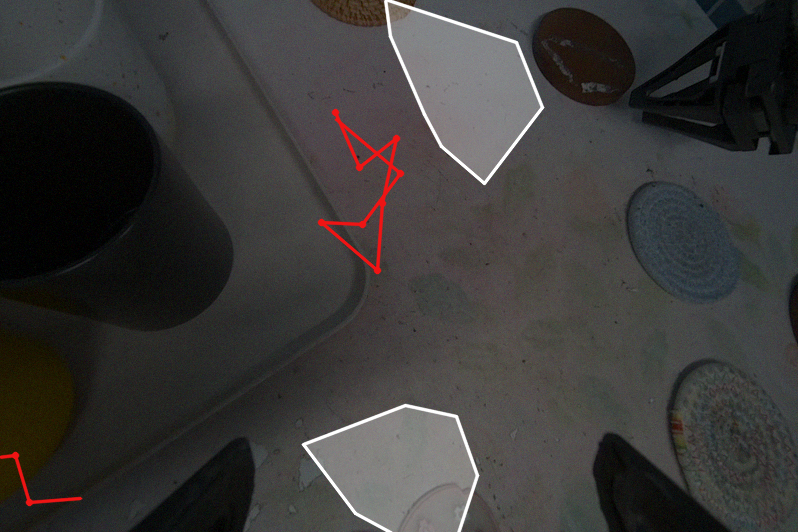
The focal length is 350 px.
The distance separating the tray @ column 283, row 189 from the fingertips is 20 cm.
